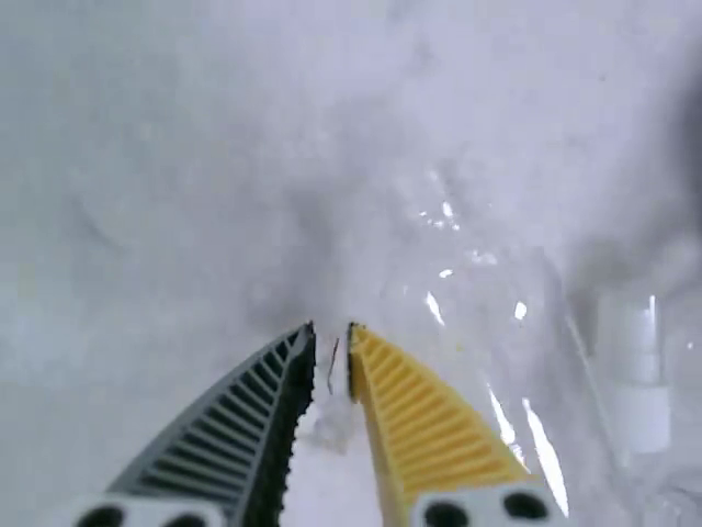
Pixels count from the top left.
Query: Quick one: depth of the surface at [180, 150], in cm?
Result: I'd say 12.4cm.
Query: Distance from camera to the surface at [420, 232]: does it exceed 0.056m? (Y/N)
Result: Y
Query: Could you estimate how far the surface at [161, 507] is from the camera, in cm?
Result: Close to 7.3cm.
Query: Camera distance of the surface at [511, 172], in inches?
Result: 5.3in or so.
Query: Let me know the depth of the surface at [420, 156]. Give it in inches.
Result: It's 5.1in away.
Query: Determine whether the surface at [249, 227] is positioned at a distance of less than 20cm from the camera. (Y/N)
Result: Y
